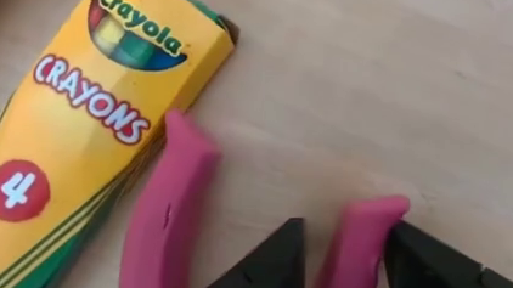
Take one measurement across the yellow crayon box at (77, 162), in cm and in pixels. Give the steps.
Actual size ≈ 3.7 cm
Edge pixels: (4, 108), (121, 195)
Size in the image = √((121 - 4)² + (195 - 108)²) = 146 px
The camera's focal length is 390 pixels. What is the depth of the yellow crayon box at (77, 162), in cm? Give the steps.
Distance from the camera = focal length · actual size / size in the image = 390 · 3.7 / 146 = 9.9 cm
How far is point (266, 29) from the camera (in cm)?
11.1
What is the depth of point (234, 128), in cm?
11.0
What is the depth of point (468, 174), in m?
0.110
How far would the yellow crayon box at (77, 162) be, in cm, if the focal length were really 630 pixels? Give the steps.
Distance from the camera = focal length · actual size / size in the image = 630 · 3.7 / 146 = 16.0 cm
